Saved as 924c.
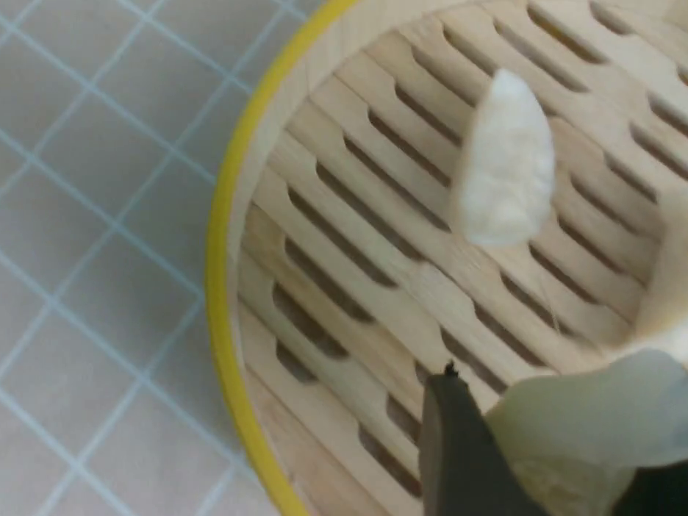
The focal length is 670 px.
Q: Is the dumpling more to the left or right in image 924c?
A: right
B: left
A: A
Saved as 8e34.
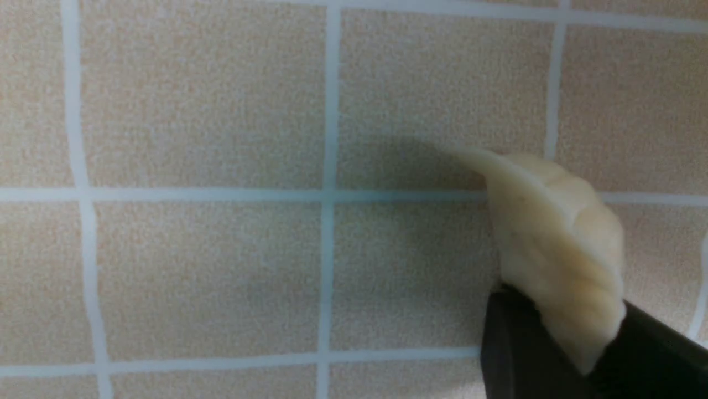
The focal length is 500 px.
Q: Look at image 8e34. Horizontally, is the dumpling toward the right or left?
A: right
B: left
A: A
